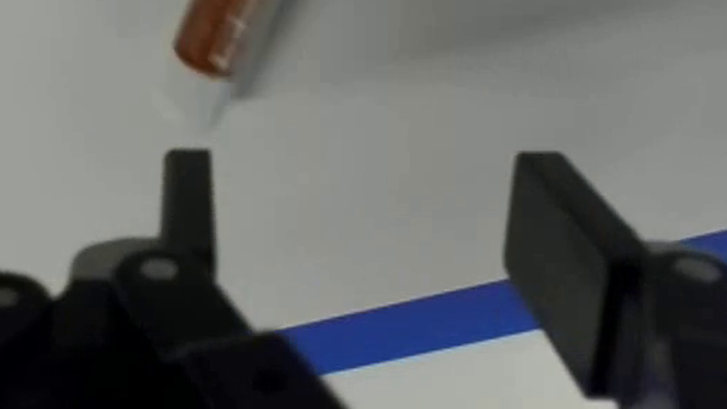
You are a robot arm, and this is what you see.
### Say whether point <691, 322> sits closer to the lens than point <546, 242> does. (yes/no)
Yes

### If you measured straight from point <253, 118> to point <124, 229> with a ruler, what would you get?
0.053 metres

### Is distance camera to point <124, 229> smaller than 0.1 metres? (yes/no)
No

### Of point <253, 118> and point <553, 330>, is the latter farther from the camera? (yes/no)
No

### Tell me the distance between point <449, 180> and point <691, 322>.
0.167 metres

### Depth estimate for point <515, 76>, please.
0.268 metres

